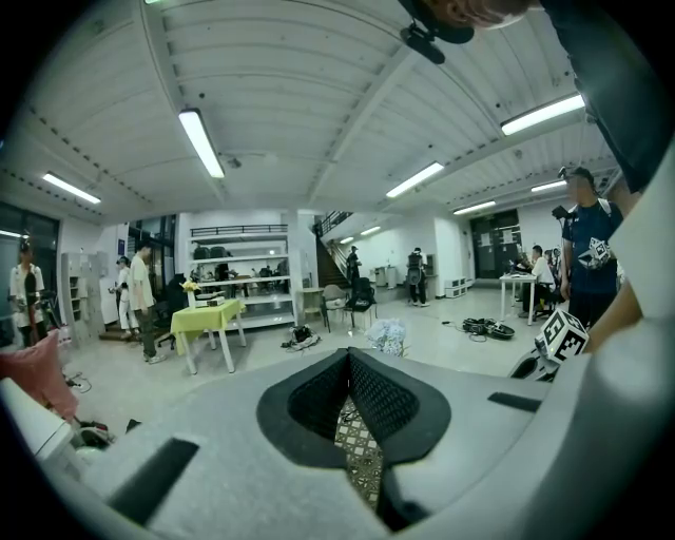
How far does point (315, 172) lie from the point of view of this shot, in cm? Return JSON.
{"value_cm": 258}
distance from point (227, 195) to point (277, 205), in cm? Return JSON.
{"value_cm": 112}
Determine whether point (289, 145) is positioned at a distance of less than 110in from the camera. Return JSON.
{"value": true}
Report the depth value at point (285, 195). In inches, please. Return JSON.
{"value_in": 131}
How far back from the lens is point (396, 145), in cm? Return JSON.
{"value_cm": 192}
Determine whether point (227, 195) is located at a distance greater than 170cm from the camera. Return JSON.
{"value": true}
